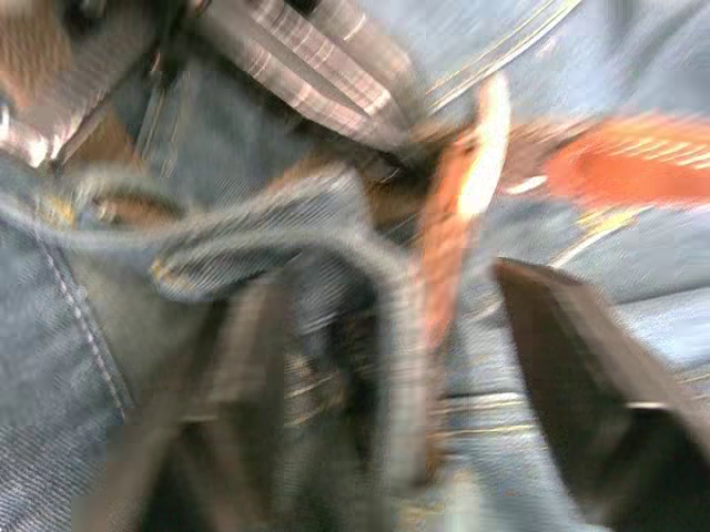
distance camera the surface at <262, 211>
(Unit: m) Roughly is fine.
Maybe 0.08 m.

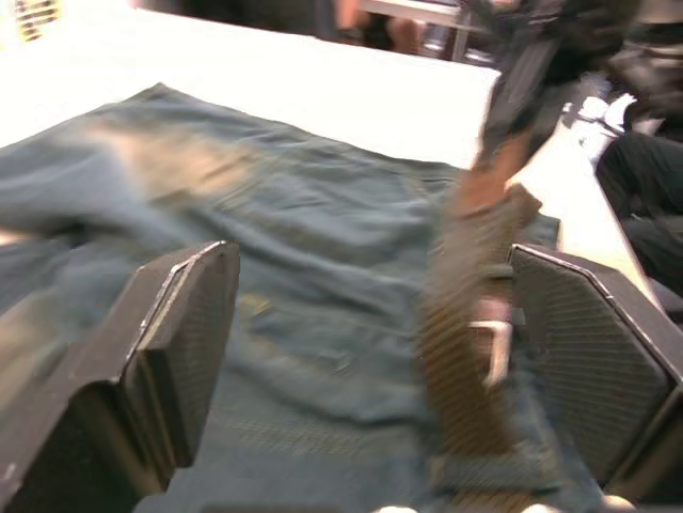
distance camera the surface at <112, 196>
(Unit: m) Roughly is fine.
Maybe 0.33 m.

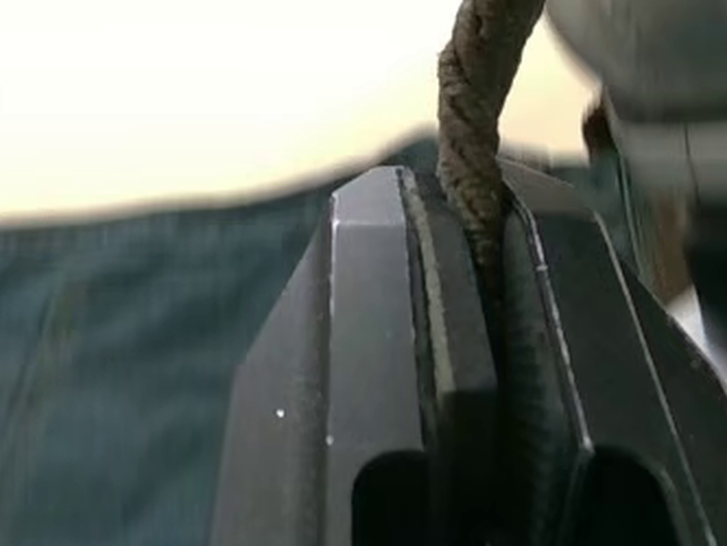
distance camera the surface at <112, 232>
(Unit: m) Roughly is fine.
Maybe 0.35 m.

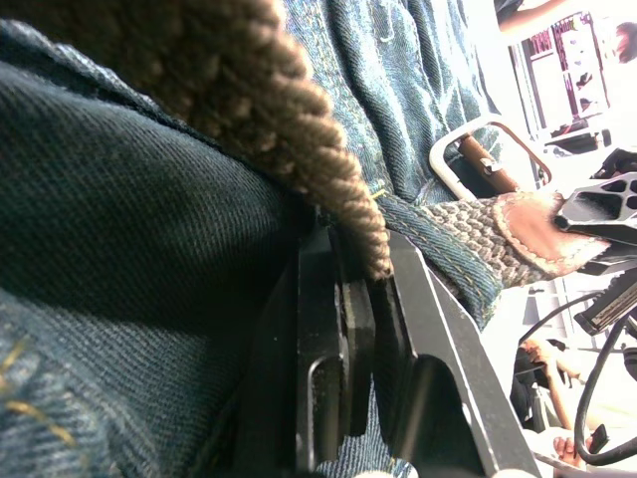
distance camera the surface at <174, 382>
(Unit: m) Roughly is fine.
Maybe 0.07 m.

